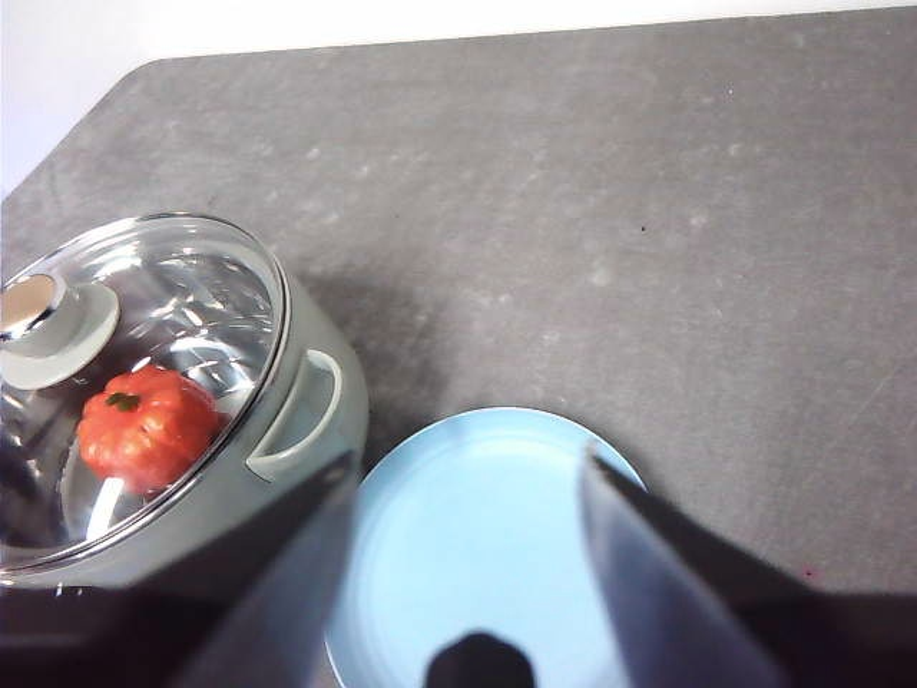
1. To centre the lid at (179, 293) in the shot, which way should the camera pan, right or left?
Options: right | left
left
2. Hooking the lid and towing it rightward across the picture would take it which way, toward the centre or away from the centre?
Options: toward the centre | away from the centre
toward the centre
